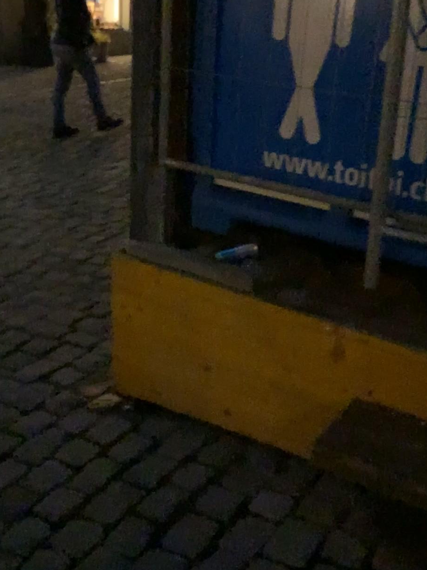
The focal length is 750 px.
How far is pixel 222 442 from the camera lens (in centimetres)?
233

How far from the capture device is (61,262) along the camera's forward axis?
3.89m

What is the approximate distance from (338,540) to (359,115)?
109cm

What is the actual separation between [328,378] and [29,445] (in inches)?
37.1

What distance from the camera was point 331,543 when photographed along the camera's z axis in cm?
192

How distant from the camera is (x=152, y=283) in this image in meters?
2.38

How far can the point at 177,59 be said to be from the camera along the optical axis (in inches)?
93.5

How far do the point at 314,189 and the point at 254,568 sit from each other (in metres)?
1.01

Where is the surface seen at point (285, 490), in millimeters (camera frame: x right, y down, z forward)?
(198, 560, 2113)

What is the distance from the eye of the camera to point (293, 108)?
2.10 m

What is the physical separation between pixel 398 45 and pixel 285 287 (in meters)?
0.77

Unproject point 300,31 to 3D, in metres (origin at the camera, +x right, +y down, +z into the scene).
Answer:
(0.24, -0.70, 2.02)

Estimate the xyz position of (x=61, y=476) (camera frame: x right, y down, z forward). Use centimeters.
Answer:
(-43, 55, 220)

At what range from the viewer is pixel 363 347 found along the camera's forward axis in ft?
6.60

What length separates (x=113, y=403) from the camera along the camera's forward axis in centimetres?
257

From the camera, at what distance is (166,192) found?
8.24ft

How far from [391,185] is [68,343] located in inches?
61.4
